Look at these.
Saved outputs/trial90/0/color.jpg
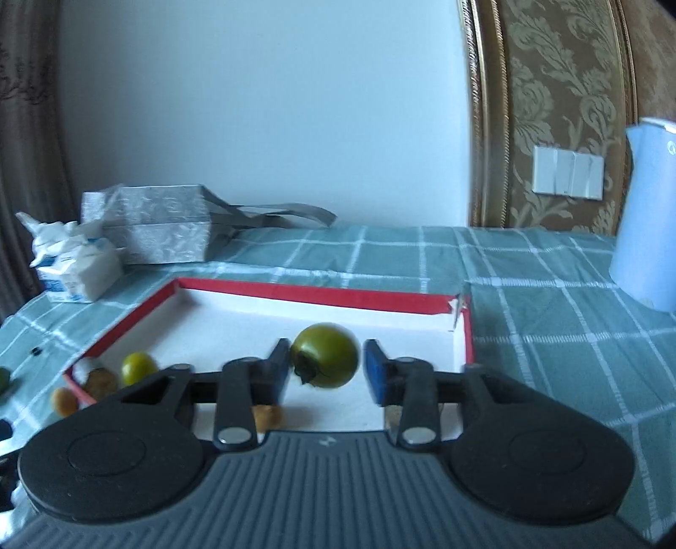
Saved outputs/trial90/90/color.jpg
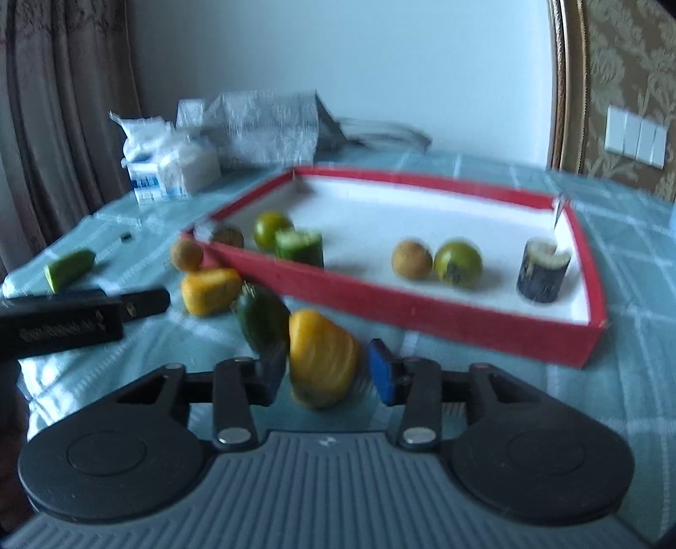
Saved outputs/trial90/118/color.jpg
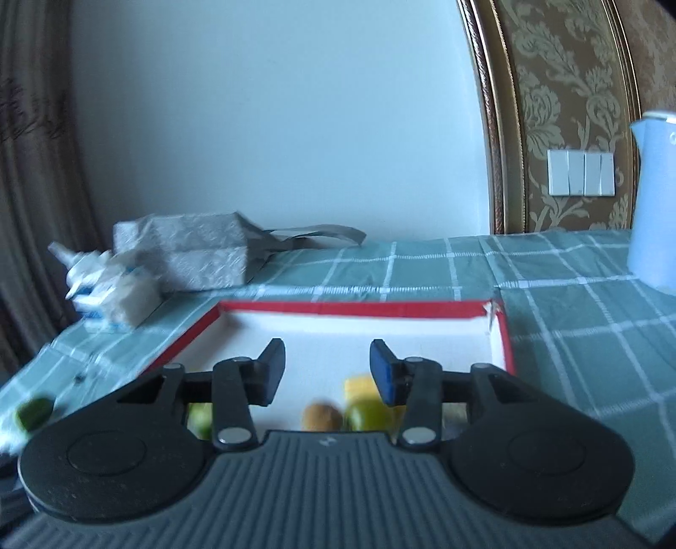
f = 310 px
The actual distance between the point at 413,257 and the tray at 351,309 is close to 7.6 inches.
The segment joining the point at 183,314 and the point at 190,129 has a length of 21.4 inches.
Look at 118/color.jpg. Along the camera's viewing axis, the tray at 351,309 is 12.5 inches out.
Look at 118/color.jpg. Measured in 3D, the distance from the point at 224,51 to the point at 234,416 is 32.4 inches.
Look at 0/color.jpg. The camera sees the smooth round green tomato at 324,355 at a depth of 4.9 inches.
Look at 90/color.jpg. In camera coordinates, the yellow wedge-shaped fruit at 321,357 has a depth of 4.9 inches.
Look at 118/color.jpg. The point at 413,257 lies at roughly 18.4 inches from the camera.
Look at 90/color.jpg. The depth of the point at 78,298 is 4.1 inches.
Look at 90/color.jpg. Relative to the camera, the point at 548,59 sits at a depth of 15.2 inches.
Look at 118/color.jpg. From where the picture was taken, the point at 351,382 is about 9.0 inches away.
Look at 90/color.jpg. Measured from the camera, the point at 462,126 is 23.7 inches away.
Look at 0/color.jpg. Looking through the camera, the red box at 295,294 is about 11.9 inches away.
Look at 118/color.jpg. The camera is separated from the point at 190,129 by 28.3 inches.
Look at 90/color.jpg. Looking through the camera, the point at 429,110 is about 24.2 inches away.
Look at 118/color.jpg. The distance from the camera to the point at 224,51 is 24.1 inches.
